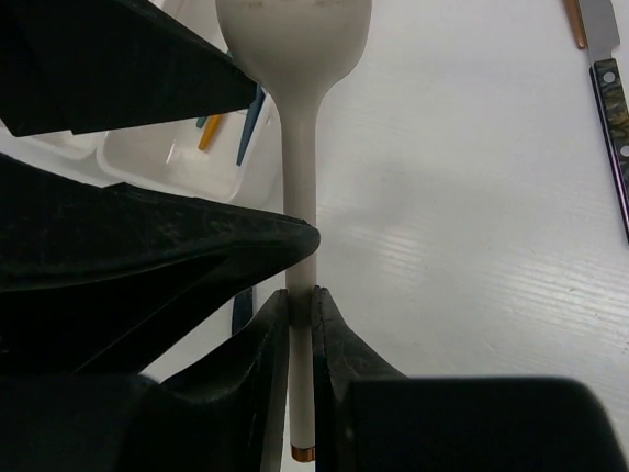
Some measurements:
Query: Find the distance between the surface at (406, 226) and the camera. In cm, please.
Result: 27.4 cm.
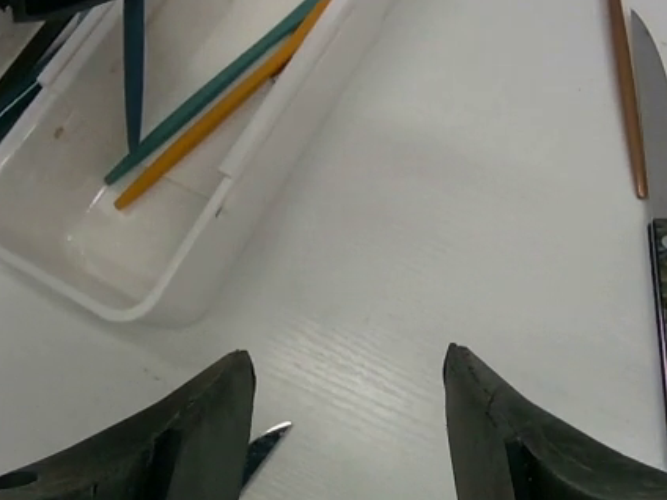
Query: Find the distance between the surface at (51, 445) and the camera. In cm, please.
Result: 29.0 cm.
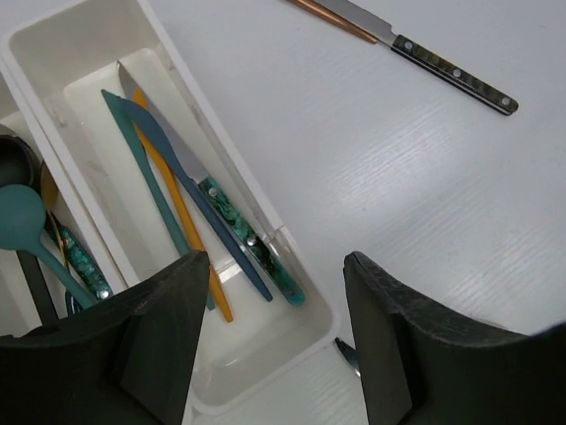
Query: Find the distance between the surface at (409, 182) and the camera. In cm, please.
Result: 30.3 cm.
